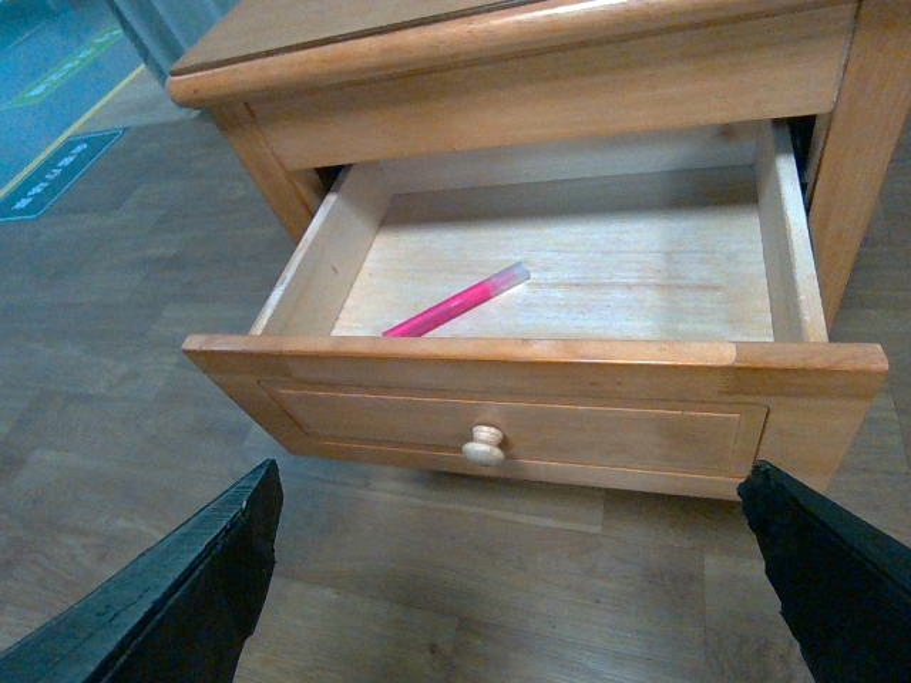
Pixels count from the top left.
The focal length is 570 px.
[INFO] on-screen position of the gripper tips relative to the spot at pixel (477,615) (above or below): above
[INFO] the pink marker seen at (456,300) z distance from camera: 45.3 centimeters
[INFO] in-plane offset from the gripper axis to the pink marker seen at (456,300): 0.9 centimeters to the left / 12.4 centimeters down
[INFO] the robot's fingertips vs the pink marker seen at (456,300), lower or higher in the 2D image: lower
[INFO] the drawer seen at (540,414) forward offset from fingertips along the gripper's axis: 17.6 centimeters
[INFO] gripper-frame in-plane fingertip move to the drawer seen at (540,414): 3.7 centimeters to the right / 11.8 centimeters down
